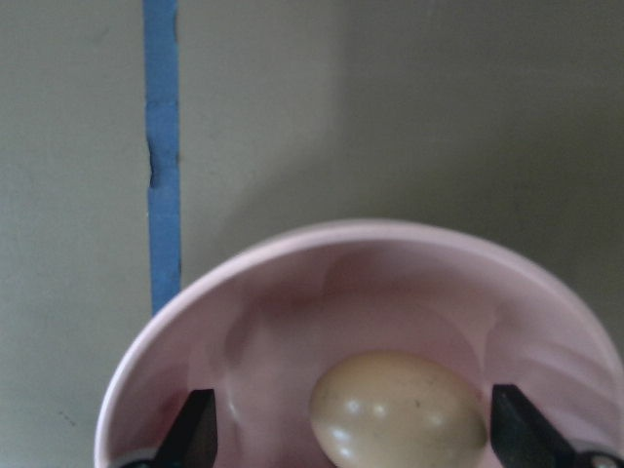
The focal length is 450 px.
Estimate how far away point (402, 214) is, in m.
0.150
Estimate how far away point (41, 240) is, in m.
0.150
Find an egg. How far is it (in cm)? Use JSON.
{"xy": [388, 409], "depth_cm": 13.9}
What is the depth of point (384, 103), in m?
0.141
